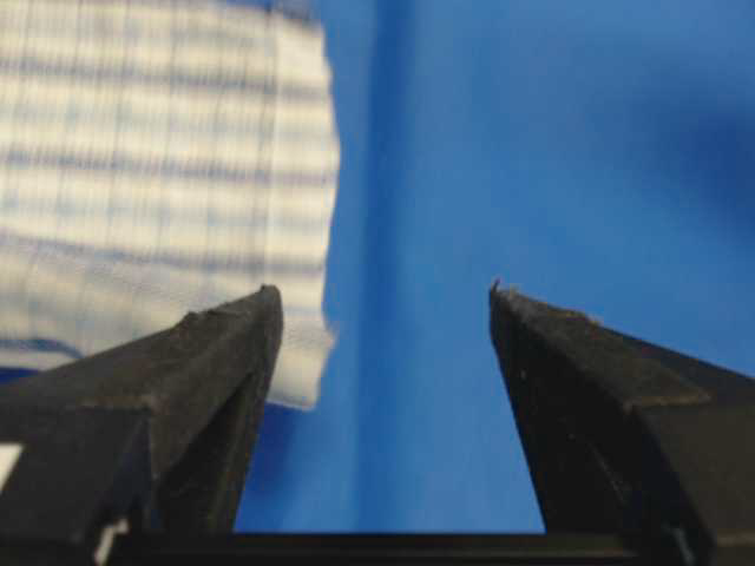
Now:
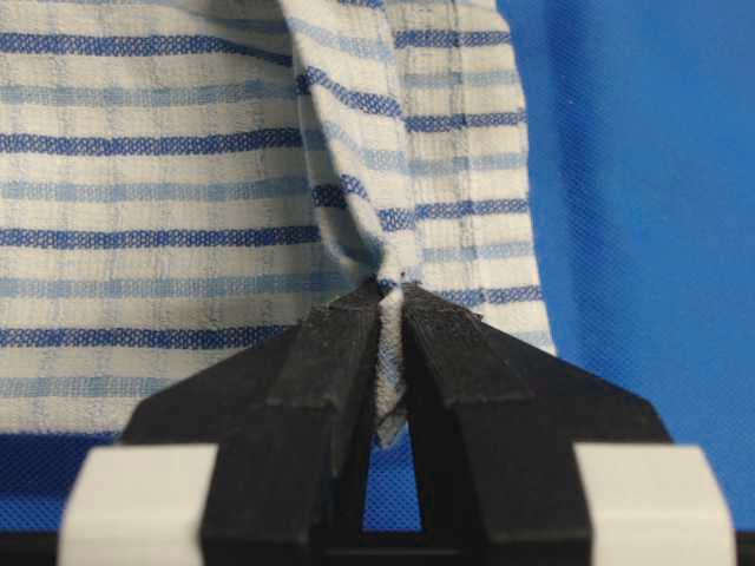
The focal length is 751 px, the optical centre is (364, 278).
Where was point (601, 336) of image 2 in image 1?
[386, 436]
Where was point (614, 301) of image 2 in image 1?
[403, 401]
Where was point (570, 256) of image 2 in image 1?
[367, 355]
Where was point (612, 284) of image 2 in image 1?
[404, 385]
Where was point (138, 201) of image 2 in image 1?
out of view
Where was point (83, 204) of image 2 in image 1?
out of view
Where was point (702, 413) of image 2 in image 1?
[470, 514]
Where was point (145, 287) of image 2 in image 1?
out of view
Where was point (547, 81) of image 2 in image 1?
[370, 173]
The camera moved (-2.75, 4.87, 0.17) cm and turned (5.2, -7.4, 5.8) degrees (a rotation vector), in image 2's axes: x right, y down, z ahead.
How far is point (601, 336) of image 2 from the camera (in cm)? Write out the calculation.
In image 1: (386, 436)
Lens distortion: small
Corrected for the turn = (386, 436) rotated by (-5.2, 7.4, -5.8) degrees = (506, 503)
Disparity in y = 503 - 336 = 167 px
Pixels from centre = 503 - 278 = 225 px
Depth = (focal length × move down - pixels from centre × move ahead) / disparity = (751 × 4.87 - 225 × 0.17) / 167 = (3657.37 - 38.25) / 167 = 3619.12 / 167 = 21.7 cm
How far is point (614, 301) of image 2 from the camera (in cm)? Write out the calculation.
In image 1: (403, 401)
Lens distortion: small
Corrected for the turn = (403, 401) rotated by (-5.2, 7.4, -5.8) degrees = (519, 465)
Disparity in y = 465 - 301 = 164 px
Pixels from centre = 465 - 278 = 187 px
Depth = (focal length × move down - pixels from centre × move ahead) / disparity = (751 × 4.87 - 187 × 0.17) / 164 = (3657.37 - 31.79) / 164 = 3625.58 / 164 = 22.1 cm
